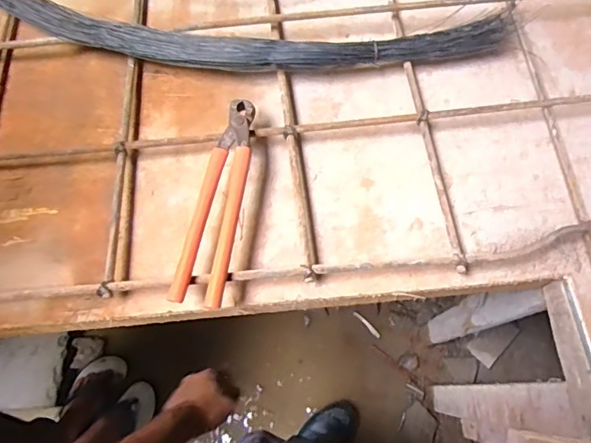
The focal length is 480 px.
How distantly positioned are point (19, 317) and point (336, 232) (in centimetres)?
33.9

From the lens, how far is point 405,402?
133.1cm

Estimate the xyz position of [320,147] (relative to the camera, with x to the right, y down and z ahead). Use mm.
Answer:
(33, -91, 568)

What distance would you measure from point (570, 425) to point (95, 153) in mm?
632

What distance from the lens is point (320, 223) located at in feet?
1.766

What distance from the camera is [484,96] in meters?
0.577

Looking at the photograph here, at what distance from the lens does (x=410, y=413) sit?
4.343 ft

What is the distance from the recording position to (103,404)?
1.378 m

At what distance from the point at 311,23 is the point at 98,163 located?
32.1cm

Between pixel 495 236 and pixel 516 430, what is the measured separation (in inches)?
14.41

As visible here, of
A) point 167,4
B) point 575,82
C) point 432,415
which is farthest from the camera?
point 432,415

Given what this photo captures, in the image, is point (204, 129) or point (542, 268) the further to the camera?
point (204, 129)

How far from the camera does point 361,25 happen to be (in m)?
0.618

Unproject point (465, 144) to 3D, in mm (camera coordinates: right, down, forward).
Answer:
(207, -94, 552)

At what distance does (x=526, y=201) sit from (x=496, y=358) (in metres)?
0.911

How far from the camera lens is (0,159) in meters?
0.577

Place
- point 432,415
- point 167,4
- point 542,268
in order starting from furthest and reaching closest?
point 432,415
point 167,4
point 542,268

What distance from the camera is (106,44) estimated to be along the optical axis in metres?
0.568

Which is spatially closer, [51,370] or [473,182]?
[473,182]

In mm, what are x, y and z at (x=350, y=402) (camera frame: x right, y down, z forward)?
(158, 486, 1357)

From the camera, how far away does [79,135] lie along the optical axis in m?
0.595

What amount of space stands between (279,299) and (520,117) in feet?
1.208

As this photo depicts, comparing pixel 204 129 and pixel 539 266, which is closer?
pixel 539 266
